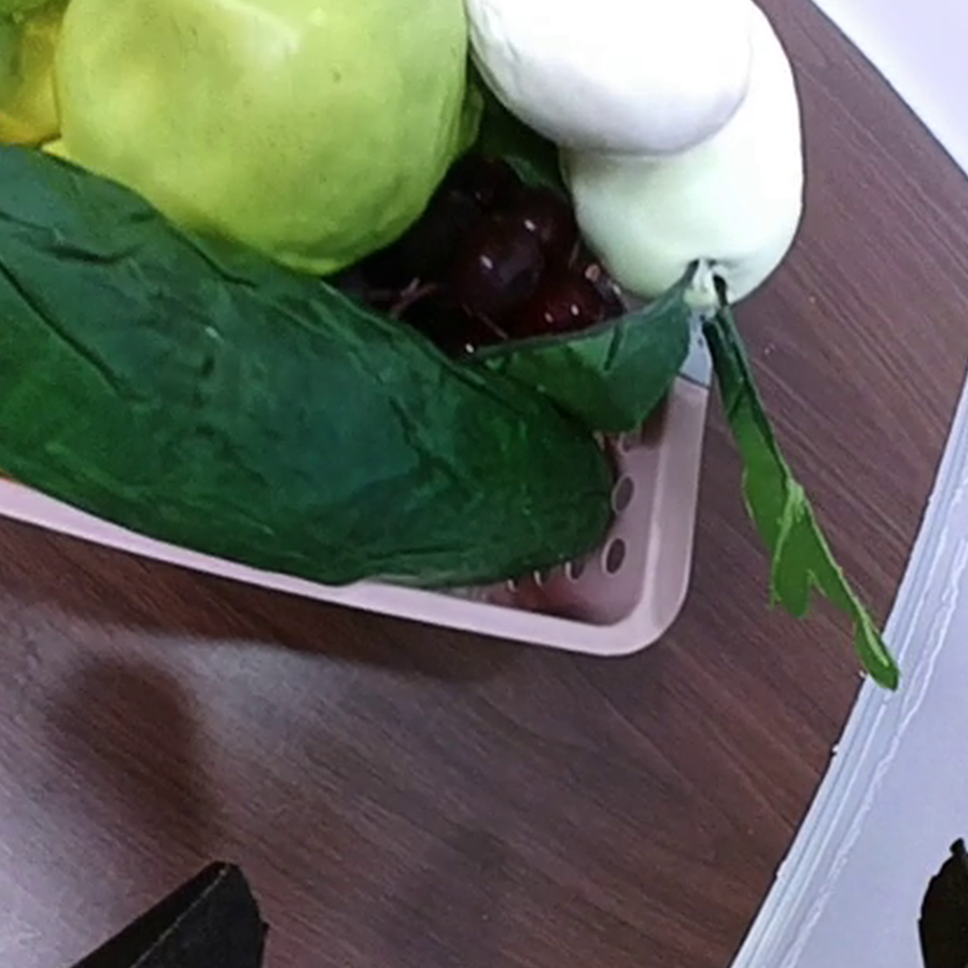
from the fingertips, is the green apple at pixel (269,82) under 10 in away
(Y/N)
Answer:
Y
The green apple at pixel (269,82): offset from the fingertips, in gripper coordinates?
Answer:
1.6 in to the left; 4.0 in up; 1.4 in forward
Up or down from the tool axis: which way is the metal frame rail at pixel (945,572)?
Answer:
Down
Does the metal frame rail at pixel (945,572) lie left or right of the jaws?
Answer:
Right
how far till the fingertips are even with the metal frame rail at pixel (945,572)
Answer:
10.1 in
